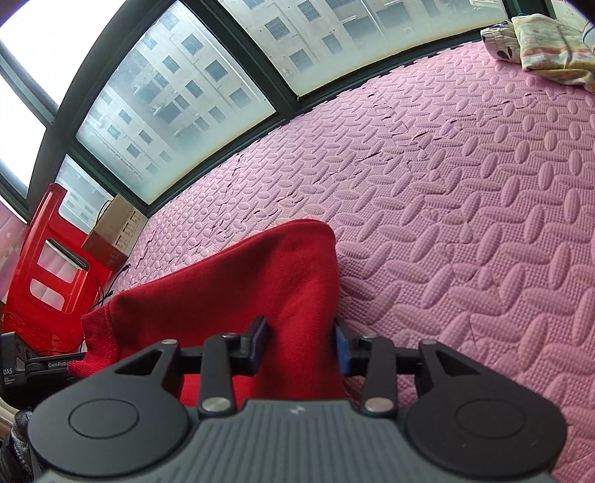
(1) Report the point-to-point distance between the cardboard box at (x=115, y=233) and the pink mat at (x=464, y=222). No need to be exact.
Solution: 33 inches
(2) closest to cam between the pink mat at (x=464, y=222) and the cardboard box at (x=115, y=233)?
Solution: the pink mat
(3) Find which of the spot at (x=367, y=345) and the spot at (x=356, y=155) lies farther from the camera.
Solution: the spot at (x=356, y=155)
